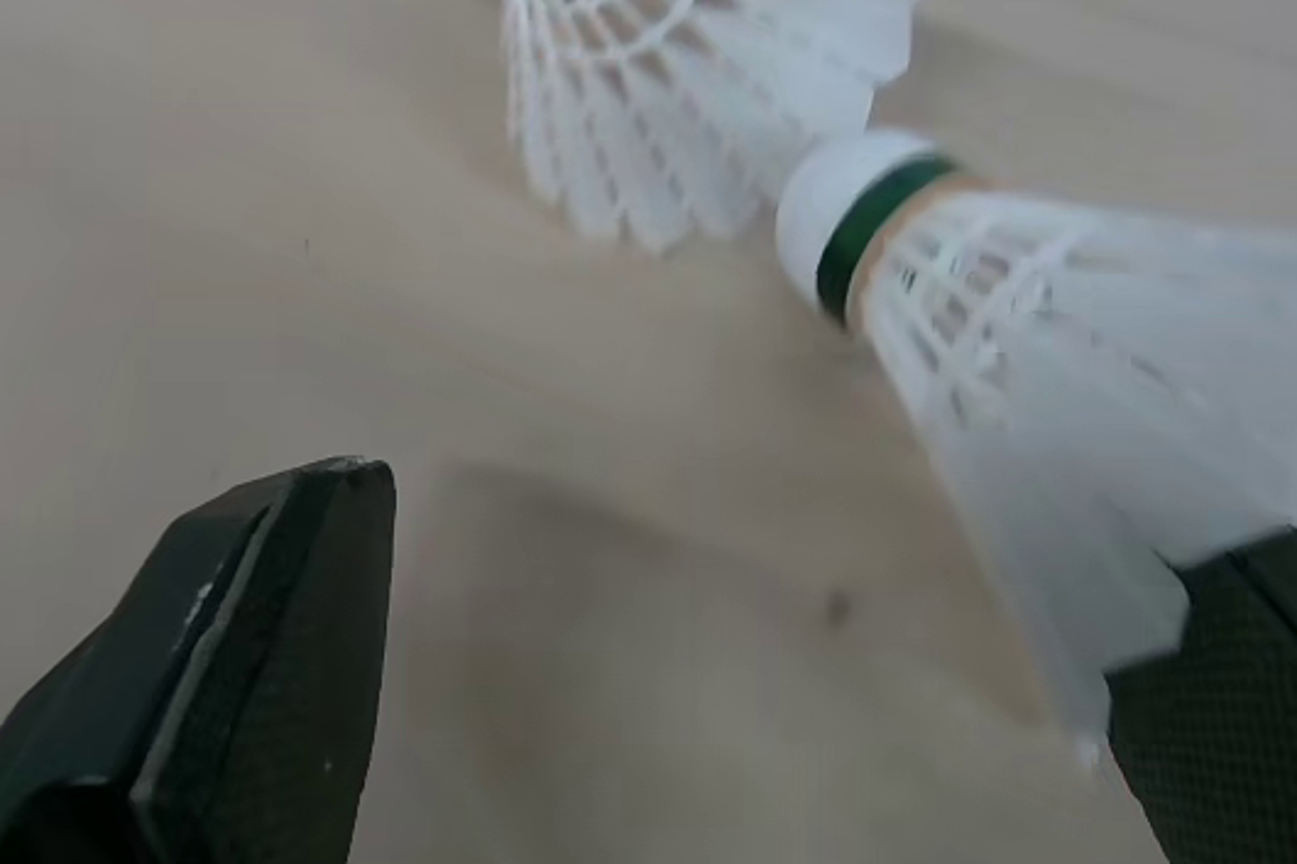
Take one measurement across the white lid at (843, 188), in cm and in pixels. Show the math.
Physical span ≈ 2.1 cm
Opposite edges: (784, 267), (888, 130)
Span in the image = sqrt((888 - 784)^2 + (267 - 130)^2) = 172 px
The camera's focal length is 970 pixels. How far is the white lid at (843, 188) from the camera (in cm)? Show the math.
Depth = focal length * physical span / span in the image = 970 * 2.1 / 172 = 11.8 cm
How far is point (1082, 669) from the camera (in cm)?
7.6
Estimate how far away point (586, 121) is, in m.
0.137
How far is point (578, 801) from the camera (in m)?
0.091
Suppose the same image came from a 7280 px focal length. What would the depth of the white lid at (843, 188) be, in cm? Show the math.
Depth = focal length * physical span / span in the image = 7280 * 2.1 / 172 = 88.9 cm
